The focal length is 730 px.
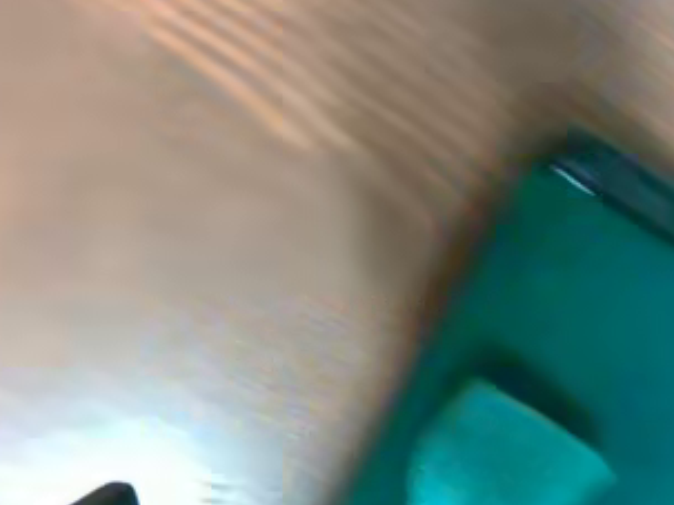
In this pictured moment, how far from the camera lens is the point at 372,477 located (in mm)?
293

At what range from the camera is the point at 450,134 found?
31.8cm

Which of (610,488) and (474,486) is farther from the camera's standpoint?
(610,488)

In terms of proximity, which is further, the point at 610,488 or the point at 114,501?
the point at 610,488

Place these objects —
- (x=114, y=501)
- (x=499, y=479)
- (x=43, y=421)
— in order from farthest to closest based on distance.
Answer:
(x=43, y=421)
(x=499, y=479)
(x=114, y=501)

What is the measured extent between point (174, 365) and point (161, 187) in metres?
0.073

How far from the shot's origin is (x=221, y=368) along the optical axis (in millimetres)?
300

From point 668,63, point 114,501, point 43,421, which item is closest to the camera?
point 114,501

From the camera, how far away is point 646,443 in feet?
0.986

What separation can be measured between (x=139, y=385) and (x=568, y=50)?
0.238 meters

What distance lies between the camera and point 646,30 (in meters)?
0.330

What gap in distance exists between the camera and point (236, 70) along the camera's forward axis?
317 mm

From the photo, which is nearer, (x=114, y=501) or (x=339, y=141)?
(x=114, y=501)

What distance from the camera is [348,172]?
1.029 feet

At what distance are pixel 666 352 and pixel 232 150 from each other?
20.9cm

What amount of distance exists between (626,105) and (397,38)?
111 mm

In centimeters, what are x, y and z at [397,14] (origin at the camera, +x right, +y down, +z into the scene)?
(2.8, -10.6, 32.4)

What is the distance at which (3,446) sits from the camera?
293 millimetres

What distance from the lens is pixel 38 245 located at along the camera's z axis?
303 mm

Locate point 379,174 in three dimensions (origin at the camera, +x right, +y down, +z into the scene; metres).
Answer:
(0.019, -0.034, 0.314)

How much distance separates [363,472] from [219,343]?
79 millimetres

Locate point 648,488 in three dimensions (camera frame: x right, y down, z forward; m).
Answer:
(0.136, 0.103, 0.298)

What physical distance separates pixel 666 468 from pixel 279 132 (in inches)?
8.78
